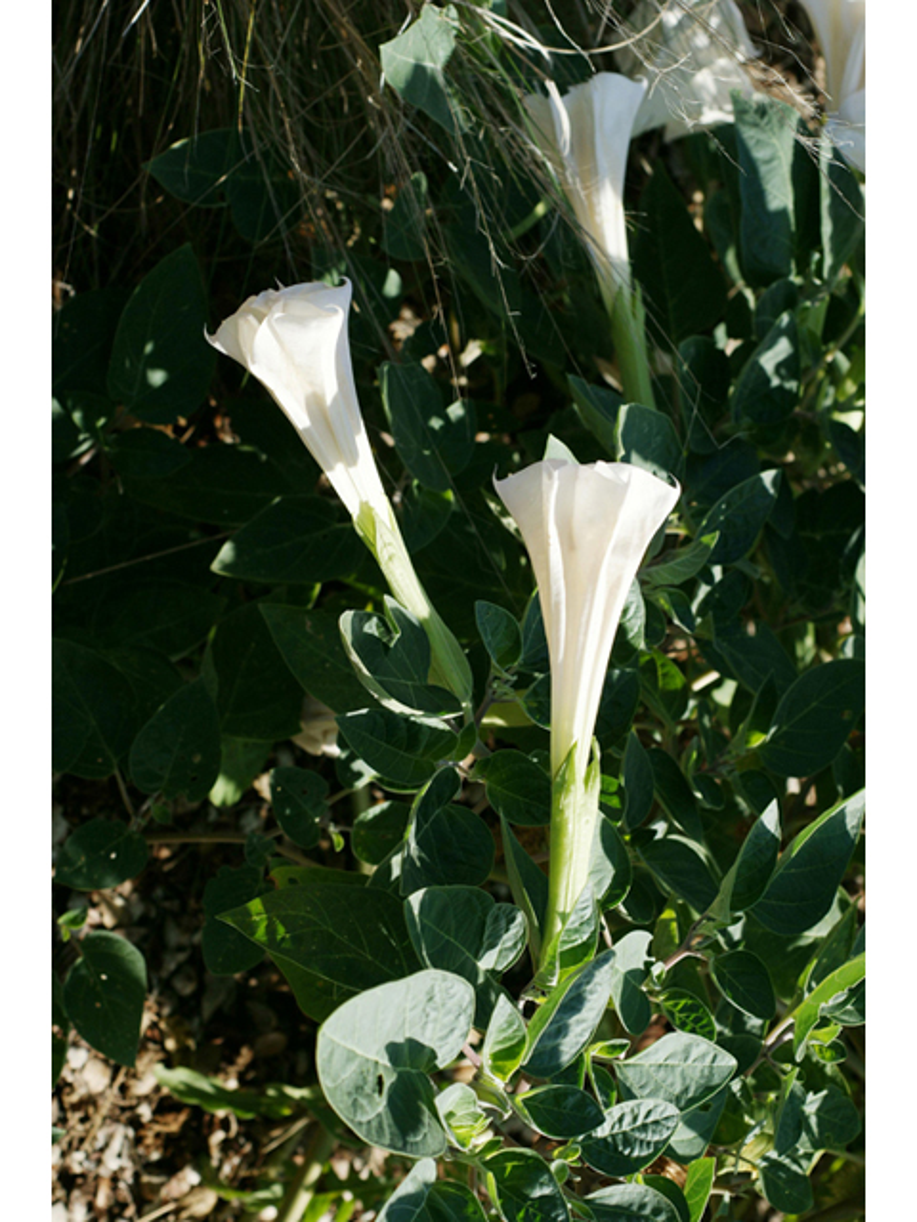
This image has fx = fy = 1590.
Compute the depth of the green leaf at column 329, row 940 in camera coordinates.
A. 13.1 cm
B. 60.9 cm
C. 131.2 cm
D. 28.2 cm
B. 60.9 cm
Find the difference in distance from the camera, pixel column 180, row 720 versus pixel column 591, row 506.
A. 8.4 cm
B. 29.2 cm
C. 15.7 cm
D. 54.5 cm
C. 15.7 cm
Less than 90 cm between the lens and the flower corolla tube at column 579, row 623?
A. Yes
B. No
A. Yes
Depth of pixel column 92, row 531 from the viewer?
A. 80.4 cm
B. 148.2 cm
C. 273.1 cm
A. 80.4 cm
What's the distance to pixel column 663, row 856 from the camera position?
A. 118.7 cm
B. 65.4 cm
B. 65.4 cm
